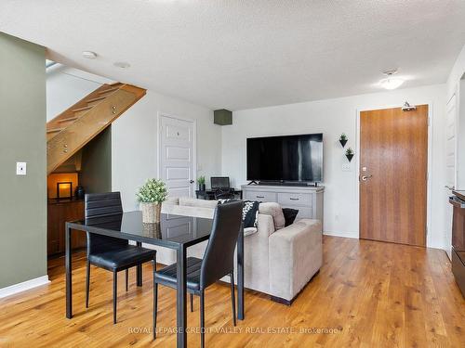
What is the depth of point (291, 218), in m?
2.809
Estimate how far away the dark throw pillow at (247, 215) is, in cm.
252.7
